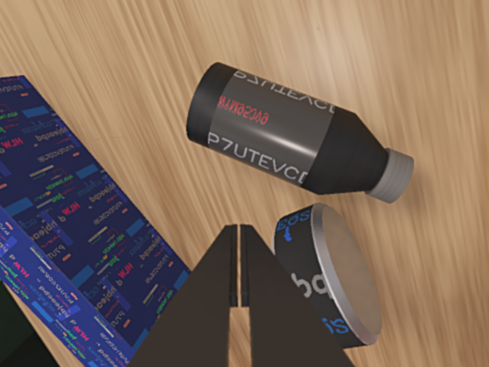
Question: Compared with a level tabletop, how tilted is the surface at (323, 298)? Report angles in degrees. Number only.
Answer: 20

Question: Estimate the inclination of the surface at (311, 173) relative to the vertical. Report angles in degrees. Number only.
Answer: 76

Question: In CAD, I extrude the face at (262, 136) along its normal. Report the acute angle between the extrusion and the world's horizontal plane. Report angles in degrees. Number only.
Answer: 84

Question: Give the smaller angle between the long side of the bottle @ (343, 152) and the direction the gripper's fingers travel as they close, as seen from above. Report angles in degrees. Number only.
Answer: 18

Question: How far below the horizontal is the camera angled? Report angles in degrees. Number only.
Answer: 60

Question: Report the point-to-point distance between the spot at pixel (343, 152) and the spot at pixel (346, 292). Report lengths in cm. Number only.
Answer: 7.2

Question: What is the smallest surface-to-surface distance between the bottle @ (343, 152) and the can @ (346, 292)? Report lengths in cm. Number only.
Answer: 0.8

